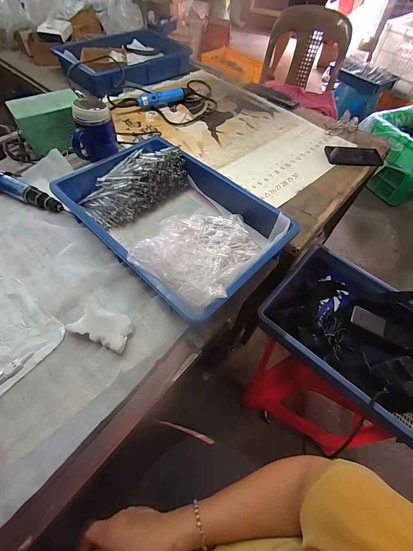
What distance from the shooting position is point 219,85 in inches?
36.41

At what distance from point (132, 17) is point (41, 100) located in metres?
0.712

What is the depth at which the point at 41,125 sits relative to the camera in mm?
589

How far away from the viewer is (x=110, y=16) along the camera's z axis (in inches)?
37.91

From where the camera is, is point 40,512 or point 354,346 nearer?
point 40,512

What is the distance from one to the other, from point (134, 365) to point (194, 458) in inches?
7.33

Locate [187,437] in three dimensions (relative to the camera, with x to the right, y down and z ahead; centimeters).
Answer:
(-3.1, 27.1, 42.3)

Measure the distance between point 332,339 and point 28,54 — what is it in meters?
1.373

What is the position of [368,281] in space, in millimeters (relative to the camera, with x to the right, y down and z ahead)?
(408, 14, 636)

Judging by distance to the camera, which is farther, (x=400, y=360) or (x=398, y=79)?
(x=398, y=79)

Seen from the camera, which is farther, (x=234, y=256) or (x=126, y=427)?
(x=234, y=256)

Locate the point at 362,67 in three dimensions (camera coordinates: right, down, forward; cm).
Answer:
(99.2, -132.5, 161.2)

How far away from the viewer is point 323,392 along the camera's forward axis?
0.601m

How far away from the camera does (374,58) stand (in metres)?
1.720

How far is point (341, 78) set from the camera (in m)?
1.693

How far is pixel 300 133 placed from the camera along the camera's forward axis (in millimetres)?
791

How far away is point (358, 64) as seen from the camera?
161.9 cm

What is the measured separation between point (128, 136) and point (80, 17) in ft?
2.255

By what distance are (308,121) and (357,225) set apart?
0.701 m

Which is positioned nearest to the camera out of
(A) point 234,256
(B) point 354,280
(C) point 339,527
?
(C) point 339,527

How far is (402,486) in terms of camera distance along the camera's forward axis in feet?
2.649

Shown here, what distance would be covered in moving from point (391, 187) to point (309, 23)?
0.918 meters

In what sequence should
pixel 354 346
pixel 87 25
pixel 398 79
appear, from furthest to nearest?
pixel 398 79 > pixel 87 25 > pixel 354 346
